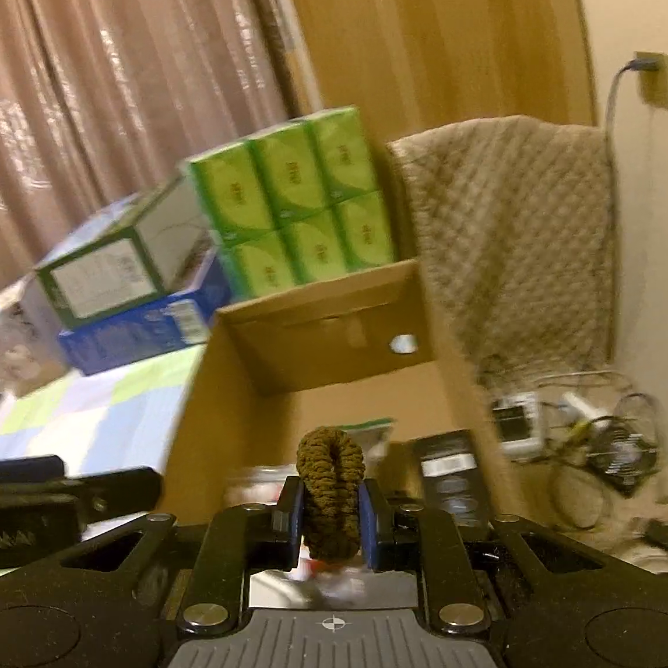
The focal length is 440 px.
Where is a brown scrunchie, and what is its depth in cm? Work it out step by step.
Pixel: (329, 461)
Edges: (326, 427), (340, 561)
Size in pixels = √((340 - 326)² + (561 - 427)²) = 135 px
Physical size ≈ 4.2 cm
Distance = focal length · physical size / size in pixels = 440 · 4.2 / 135 = 13.7 cm
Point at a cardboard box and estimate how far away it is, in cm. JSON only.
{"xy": [134, 261], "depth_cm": 55.2}
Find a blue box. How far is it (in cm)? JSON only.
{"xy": [173, 322], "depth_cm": 61.8}
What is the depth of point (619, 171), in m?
0.59
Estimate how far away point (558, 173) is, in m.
0.61
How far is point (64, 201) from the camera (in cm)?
137.3
